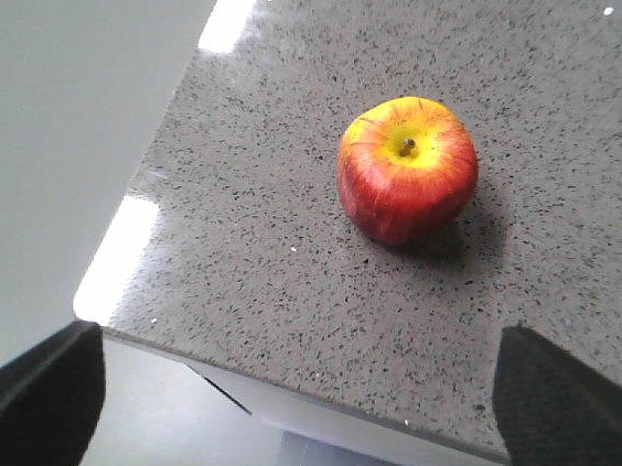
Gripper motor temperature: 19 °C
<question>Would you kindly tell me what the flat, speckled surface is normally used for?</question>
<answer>It is normally used for placing things on.</answer>
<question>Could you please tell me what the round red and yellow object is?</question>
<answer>It is an apple.</answer>
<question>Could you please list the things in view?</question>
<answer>Apple, speckled worktop, black gripper fingers</answer>
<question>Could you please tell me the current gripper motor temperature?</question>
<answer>The gripper motor temperature is 19 °C.</answer>
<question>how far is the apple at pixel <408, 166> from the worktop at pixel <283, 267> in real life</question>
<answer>8.9 cm</answer>
